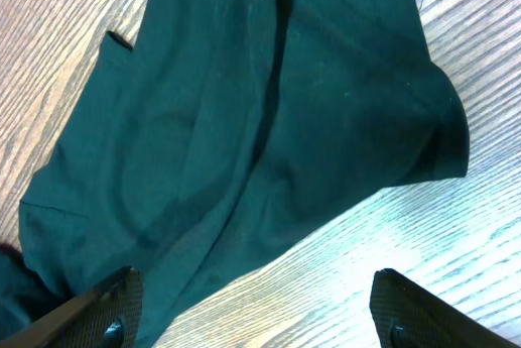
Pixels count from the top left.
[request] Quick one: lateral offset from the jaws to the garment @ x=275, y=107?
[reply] 12 mm right
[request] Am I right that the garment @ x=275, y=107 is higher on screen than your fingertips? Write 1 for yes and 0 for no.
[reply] 1
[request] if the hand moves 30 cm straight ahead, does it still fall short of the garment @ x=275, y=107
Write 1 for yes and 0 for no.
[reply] 0
